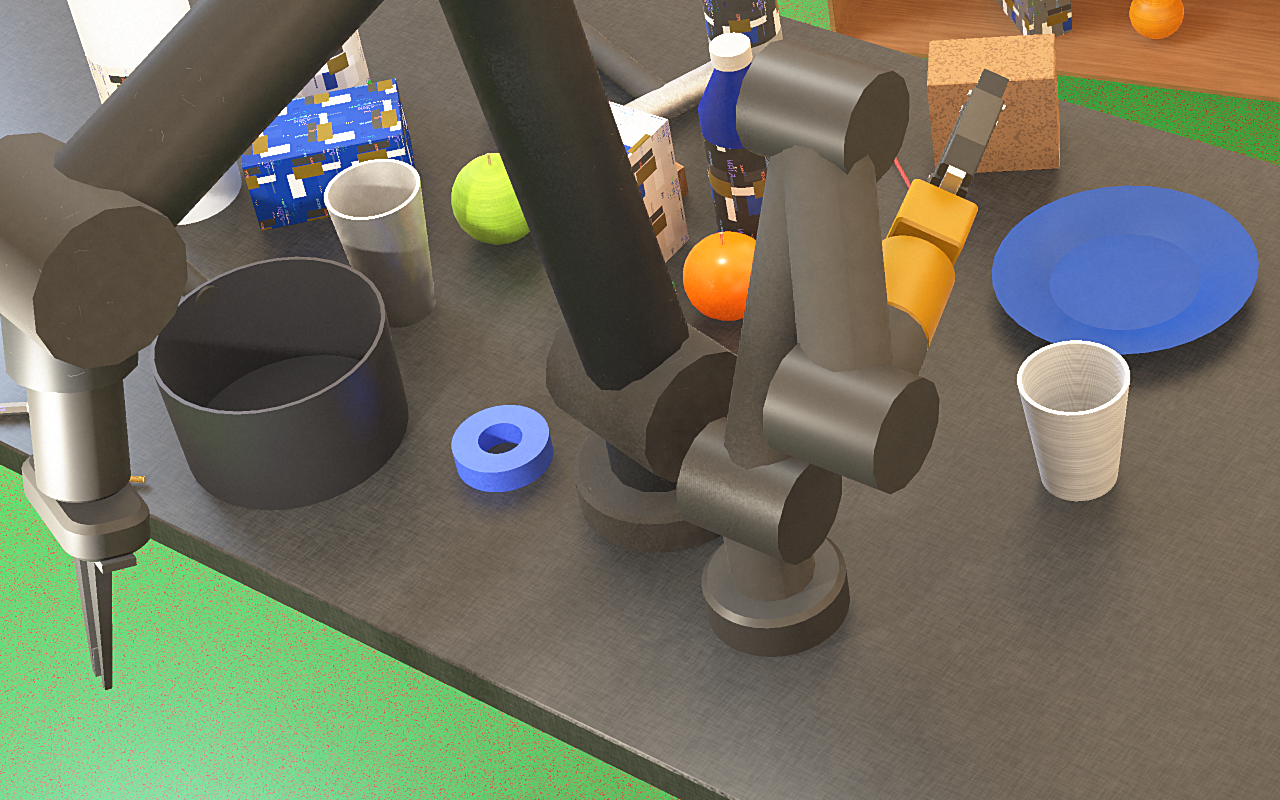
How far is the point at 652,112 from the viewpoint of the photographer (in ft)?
7.435

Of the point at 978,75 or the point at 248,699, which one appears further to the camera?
the point at 248,699

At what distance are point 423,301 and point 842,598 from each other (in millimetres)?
467

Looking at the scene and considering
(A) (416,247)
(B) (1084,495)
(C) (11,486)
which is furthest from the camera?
(C) (11,486)

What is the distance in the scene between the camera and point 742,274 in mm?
2050

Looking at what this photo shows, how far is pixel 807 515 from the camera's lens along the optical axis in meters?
1.775

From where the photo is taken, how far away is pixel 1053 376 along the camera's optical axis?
189.7 centimetres

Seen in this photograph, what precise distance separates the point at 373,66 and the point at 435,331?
368 millimetres

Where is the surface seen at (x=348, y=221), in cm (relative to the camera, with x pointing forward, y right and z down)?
(206.6, -21.2, -13.0)

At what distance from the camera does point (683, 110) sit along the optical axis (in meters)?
2.283

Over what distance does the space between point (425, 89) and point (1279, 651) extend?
93.1 cm

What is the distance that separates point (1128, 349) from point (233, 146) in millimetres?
718

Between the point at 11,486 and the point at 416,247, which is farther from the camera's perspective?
the point at 11,486

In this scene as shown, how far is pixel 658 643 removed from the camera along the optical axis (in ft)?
6.100

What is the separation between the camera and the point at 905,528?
1.905 metres

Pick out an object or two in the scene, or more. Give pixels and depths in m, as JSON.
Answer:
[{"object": "box", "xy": [1024, 97], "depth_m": 2.126}]

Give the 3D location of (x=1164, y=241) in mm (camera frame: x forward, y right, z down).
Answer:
(2080, 385, -116)

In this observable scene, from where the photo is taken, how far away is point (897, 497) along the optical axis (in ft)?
6.325
